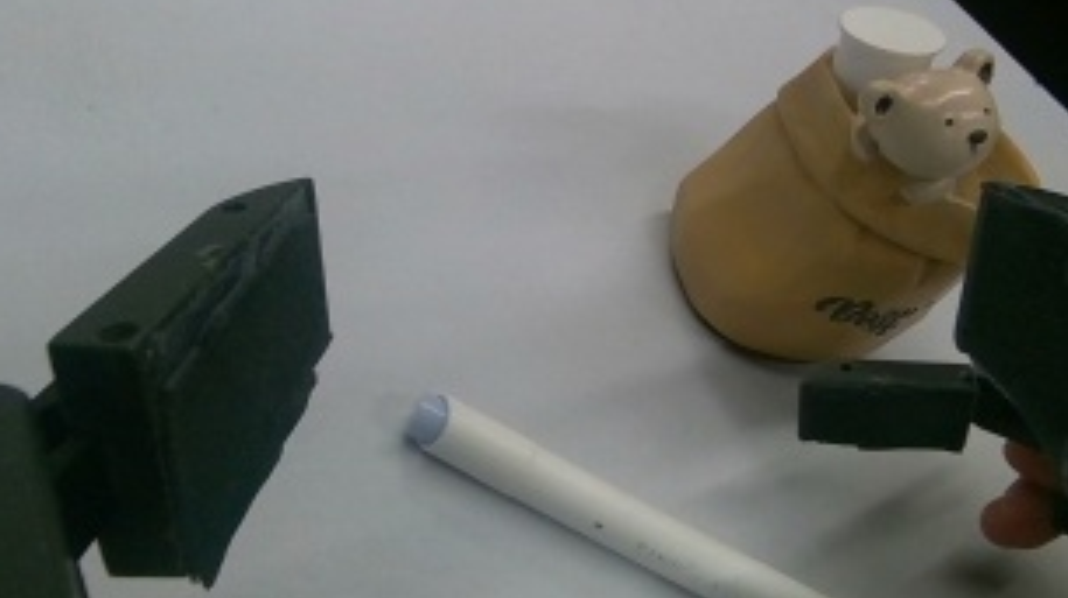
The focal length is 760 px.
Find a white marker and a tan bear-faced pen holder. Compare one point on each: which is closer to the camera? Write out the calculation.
White marker: at (453, 431), depth ≈ 16.4 cm
Tan bear-faced pen holder: at (817, 264), depth ≈ 20.4 cm
Depths: 16.4 < 20.4
Closer to the camera: white marker
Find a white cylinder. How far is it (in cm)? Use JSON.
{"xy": [891, 40], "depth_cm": 19.1}
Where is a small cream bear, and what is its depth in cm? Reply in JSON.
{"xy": [926, 127], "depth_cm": 17.0}
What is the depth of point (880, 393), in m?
0.179
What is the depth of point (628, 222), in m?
0.251
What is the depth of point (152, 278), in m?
0.072
